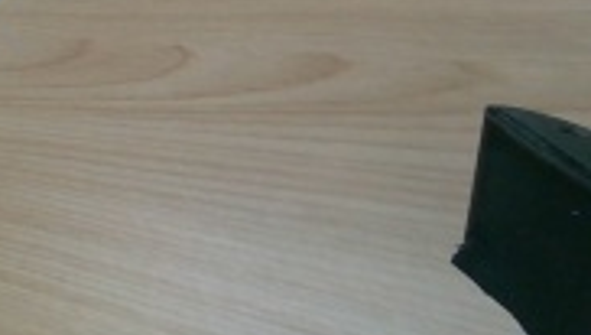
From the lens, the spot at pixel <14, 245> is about 20.0cm away.
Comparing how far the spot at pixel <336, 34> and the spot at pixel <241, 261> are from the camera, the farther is the spot at pixel <336, 34>.
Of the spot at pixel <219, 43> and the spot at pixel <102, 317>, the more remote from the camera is the spot at pixel <219, 43>.
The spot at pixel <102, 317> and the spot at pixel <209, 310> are 3.0cm apart.
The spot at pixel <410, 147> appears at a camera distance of 18.3cm.
